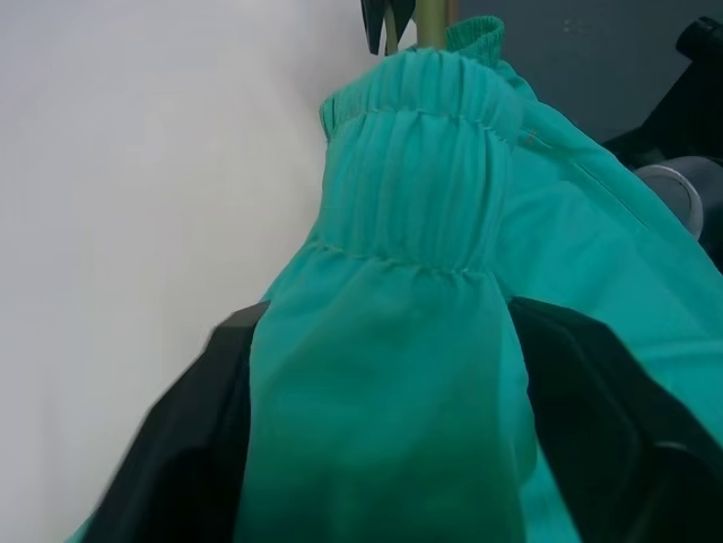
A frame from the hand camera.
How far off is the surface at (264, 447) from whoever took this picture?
Its depth is about 6 cm.

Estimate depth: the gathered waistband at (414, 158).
About 8 cm.

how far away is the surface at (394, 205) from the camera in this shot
I'd say 7 cm.

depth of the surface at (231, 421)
It's roughly 6 cm from the lens.

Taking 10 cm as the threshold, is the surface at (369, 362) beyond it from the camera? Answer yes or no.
no

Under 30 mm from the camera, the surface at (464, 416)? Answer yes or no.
no

